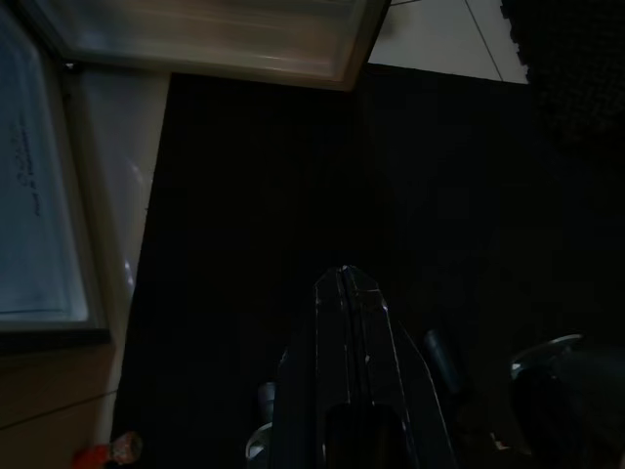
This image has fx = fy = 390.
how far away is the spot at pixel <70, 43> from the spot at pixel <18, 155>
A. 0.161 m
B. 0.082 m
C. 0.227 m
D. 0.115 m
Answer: C
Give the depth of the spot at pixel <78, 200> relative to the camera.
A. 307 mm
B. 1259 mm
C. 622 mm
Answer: C
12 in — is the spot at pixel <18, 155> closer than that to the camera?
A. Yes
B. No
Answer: B
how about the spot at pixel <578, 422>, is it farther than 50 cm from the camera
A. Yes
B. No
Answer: B
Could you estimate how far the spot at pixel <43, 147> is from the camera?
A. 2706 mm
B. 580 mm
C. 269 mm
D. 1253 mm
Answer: B
